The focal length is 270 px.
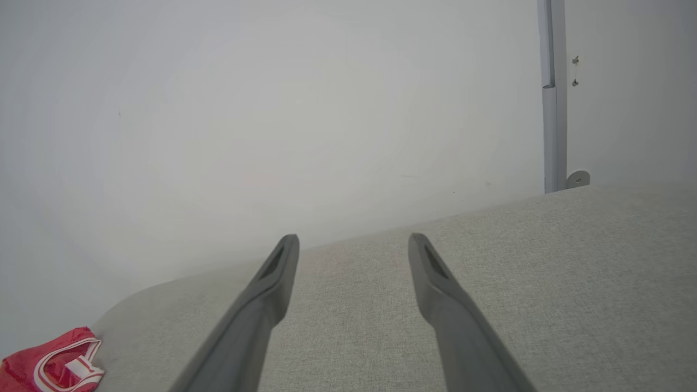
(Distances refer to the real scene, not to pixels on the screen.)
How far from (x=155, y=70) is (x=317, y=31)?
0.319 meters

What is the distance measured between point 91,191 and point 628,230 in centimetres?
101.9

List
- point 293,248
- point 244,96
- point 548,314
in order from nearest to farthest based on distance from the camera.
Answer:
1. point 293,248
2. point 548,314
3. point 244,96

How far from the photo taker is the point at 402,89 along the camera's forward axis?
475 mm

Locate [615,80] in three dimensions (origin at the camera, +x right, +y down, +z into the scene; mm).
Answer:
(503, -218, 487)

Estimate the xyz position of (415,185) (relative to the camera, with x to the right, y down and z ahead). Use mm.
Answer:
(137, -21, 560)

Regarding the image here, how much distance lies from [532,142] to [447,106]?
0.573 feet

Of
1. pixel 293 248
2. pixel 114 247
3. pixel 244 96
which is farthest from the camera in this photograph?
pixel 114 247

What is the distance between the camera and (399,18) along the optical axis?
1.393 feet

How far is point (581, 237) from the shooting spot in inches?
11.51

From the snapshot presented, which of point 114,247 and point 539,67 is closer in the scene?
point 539,67

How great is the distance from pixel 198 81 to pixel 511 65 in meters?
0.554

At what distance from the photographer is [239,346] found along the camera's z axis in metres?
0.066

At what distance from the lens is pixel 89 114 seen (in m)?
0.553

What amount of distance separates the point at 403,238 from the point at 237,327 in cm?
34.8

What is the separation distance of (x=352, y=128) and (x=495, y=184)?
0.307m

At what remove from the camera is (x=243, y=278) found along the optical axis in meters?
0.463

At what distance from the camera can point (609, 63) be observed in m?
0.476

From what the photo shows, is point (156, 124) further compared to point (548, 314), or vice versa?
point (156, 124)

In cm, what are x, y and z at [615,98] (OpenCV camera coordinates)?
(51.7, -19.0, 50.2)

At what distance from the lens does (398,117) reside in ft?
1.635

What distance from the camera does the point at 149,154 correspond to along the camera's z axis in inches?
23.06

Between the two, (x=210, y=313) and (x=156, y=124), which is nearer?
(x=210, y=313)
